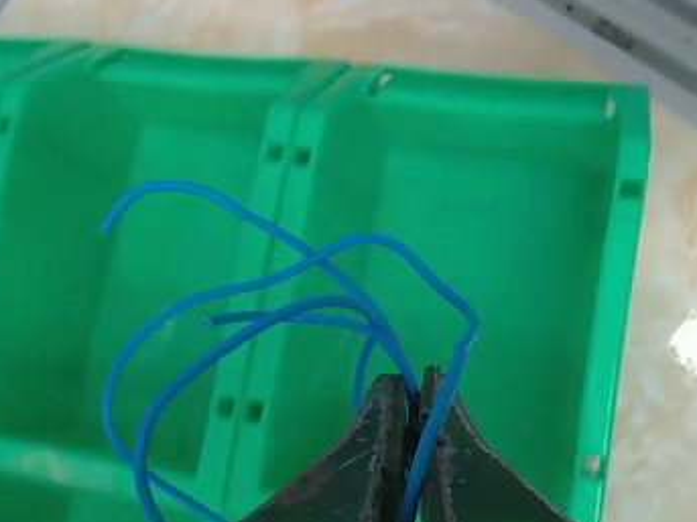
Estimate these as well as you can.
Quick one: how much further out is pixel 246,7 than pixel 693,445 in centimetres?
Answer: 8.8 cm.
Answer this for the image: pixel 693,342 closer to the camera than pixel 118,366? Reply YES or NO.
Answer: YES.
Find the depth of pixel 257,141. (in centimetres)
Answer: 37.1 cm.
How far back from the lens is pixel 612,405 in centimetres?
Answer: 23.7 cm.
